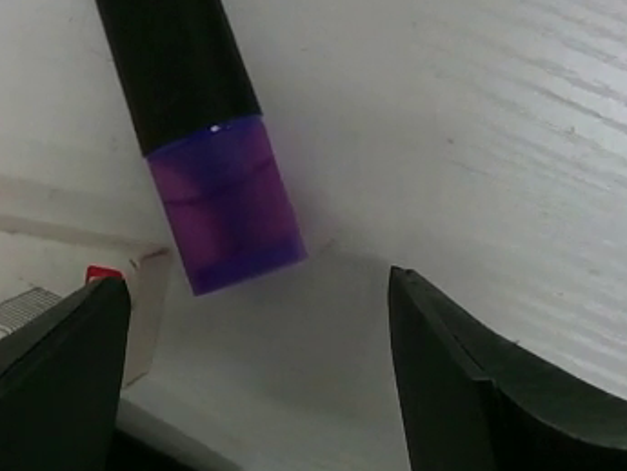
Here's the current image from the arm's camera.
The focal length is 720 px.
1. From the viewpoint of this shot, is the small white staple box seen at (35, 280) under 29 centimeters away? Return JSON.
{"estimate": true}
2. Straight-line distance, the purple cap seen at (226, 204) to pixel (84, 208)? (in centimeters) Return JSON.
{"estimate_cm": 4.3}
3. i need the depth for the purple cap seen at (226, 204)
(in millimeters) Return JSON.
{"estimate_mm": 144}
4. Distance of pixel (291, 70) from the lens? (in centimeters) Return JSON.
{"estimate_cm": 15.5}
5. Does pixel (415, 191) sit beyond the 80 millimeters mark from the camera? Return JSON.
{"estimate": true}
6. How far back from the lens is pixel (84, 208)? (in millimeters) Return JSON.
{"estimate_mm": 167}
